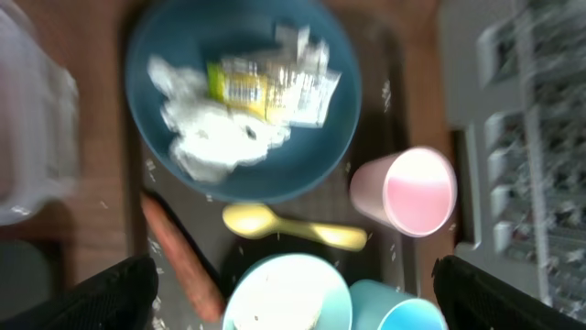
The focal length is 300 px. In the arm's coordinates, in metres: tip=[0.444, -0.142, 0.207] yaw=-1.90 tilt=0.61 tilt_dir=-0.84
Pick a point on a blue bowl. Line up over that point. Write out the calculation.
Blue bowl: pixel (189, 30)
Spot straight below the gripper: (224, 213)
Error right in the image ≈ -0.038 m
Error up in the image ≈ 0.166 m
Image right, in the arm's axes = (cos(yaw), sin(yaw)) = (cos(-1.90), sin(-1.90)) = (-0.323, -0.946)
Image up, in the arm's axes = (-sin(yaw), cos(yaw)) = (0.946, -0.323)
Move = error right × image right + error up × image up = -0.038 × (-0.323, -0.946) + 0.166 × (0.946, -0.323) = (0.169, -0.018) m
New position = tip + move = (0.444, -0.142) + (0.169, -0.018) = (0.613, -0.160) m
Distance to move = √(0.169² + (-0.018)²) = 0.170 m
Lined up already (within 0.02 m)? 0.170 ≥ 0.02, so no
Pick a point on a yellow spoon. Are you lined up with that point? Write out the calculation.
Yellow spoon: pixel (251, 220)
Spot straight below the gripper: (224, 213)
Error right in the image ≈ 0.025 m
Error up in the image ≈ -0.007 m
Image right, in the arm's axes = (cos(yaw), sin(yaw)) = (cos(-1.90), sin(-1.90)) = (-0.323, -0.946)
Image up, in the arm's axes = (-sin(yaw), cos(yaw)) = (0.946, -0.323)
Move = error right × image right + error up × image up = 0.025 × (-0.323, -0.946) + (-0.007) × (0.946, -0.323) = (-0.015, -0.021) m
New position = tip + move = (0.444, -0.142) + (-0.015, -0.021) = (0.429, -0.163) m
Distance to move = √((-0.015)² + (-0.021)²) = 0.026 m
Lined up (within 0.02 m)? 0.026 ≥ 0.02, so no
